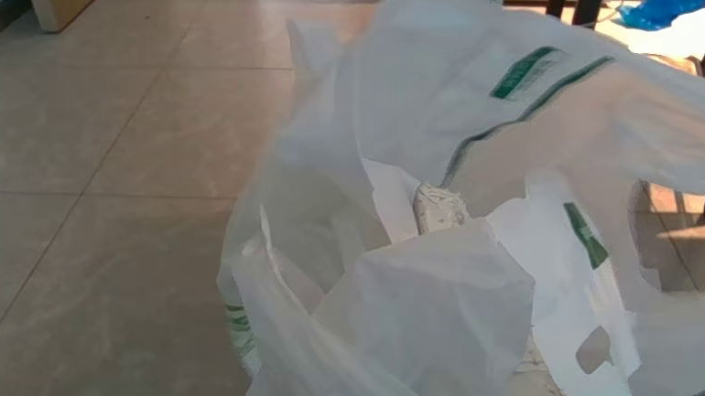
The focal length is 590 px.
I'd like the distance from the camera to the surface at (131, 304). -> ~1024 mm
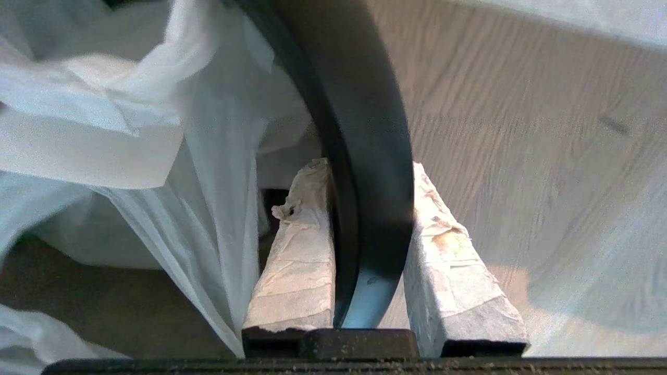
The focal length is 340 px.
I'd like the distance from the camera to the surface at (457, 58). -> ~401 mm
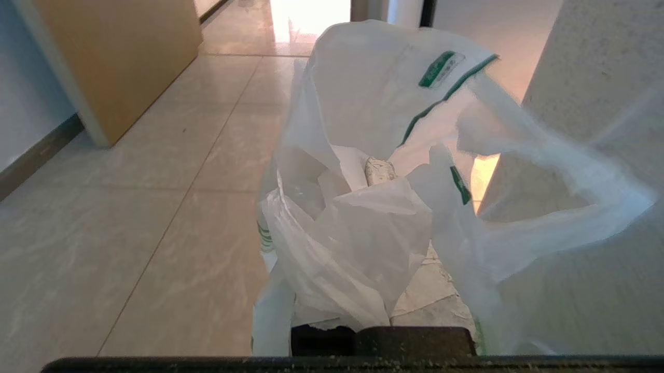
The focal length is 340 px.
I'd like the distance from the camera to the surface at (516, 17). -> ~1237 mm
